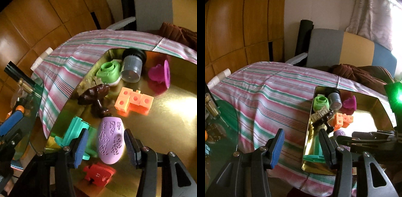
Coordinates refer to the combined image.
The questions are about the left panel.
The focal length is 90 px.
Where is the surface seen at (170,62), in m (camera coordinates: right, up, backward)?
(0.154, 0.084, -0.145)

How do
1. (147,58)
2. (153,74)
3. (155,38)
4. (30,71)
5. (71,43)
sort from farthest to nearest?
(30,71) > (71,43) > (155,38) > (147,58) > (153,74)

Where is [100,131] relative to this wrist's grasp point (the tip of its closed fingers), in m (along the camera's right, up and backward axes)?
(-0.008, -0.003, -0.008)

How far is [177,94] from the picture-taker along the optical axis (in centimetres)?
14.1

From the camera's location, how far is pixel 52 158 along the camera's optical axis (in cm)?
6.3

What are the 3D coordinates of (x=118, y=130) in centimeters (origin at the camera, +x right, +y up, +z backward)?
(2.8, -4.7, -12.7)

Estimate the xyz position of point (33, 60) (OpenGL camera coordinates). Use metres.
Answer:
(-0.592, 0.352, -0.638)

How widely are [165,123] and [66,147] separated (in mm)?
159

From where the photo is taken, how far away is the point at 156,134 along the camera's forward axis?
12.7 cm

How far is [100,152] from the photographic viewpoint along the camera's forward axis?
0.119 m

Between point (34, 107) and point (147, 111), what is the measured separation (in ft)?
1.264

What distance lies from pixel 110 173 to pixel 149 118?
0.115 metres

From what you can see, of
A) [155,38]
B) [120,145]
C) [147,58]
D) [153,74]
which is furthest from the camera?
[155,38]

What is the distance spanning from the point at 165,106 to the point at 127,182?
0.505ft

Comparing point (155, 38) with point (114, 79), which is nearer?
point (114, 79)

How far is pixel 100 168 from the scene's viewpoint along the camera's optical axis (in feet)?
0.378

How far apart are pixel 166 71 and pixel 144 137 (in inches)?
4.91

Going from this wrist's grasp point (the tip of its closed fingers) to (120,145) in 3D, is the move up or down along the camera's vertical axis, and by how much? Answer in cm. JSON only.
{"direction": "down", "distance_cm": 2.0}

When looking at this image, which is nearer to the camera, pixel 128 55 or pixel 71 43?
pixel 128 55

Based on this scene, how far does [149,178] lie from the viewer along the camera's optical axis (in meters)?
0.036

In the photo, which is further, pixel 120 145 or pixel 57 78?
pixel 57 78

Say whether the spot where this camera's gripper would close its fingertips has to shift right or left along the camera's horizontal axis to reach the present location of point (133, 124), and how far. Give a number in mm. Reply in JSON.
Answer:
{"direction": "right", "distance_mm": 52}

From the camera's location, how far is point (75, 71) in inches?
12.35

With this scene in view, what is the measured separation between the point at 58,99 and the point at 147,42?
0.365 meters

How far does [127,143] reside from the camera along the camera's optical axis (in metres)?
0.091

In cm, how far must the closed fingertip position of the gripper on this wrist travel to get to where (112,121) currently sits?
1.9

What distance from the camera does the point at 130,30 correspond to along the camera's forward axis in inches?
29.87
